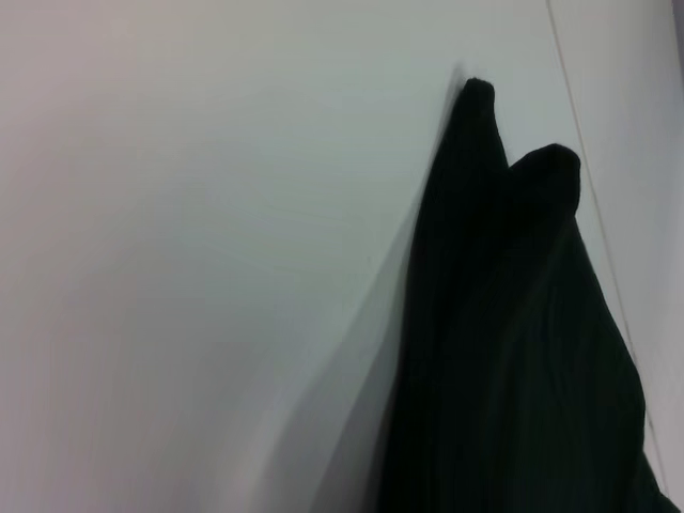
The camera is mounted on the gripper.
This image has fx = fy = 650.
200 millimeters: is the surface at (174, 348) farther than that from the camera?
no
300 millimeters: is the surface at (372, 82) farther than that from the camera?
no
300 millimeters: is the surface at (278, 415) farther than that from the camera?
no
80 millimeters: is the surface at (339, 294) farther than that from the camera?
yes
